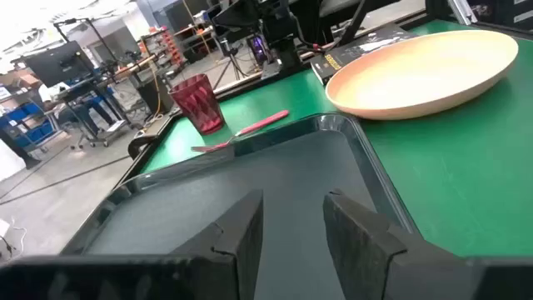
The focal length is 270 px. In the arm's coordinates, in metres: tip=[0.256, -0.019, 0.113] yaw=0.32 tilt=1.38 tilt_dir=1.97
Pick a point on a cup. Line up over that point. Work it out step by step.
Cup: pixel (191, 92)
Spot straight below the gripper: below the image
Error right in the image ≈ -0.174 m
Error up in the image ≈ 0.391 m
Image right, in the arm's axes = (cos(yaw), sin(yaw)) = (cos(0.32), sin(0.32)) = (0.949, 0.315)
Image up, in the arm's axes = (-sin(yaw), cos(yaw)) = (-0.315, 0.949)
Move = error right * image right + error up * image up = -0.174 * (0.949, 0.315) + 0.391 * (-0.315, 0.949) = (-0.288, 0.316) m
Target = tip + move = (0.256, -0.019) + (-0.288, 0.316) = (-0.032, 0.297) m
Length of the move = sqrt((-0.288)^2 + 0.316^2) = 0.428 m
Already lined up (within 0.02 m)? 0.428 >= 0.02, so no
